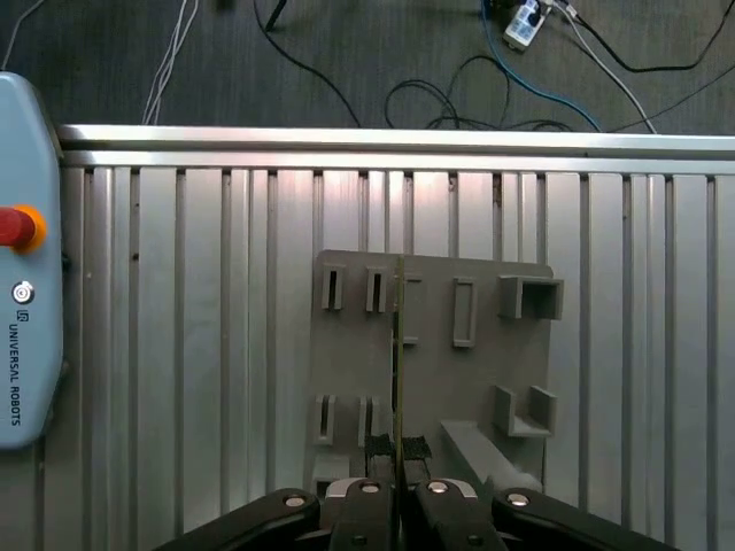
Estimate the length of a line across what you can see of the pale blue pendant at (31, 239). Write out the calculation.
Physical size: about 28.2 cm
Edge pixels: (31, 85), (31, 442)
Apparent size = 442 - 85 = 357 px
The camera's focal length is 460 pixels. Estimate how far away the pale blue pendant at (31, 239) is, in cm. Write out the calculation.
Depth = focal length * physical size / apparent size = 460 * 28.2 / 357 = 36.3 cm
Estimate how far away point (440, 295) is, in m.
0.392
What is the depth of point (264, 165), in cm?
39.8
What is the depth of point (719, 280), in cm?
41.0
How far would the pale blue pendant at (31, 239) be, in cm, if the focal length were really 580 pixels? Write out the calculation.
Depth = focal length * physical size / apparent size = 580 * 28.2 / 357 = 45.8 cm
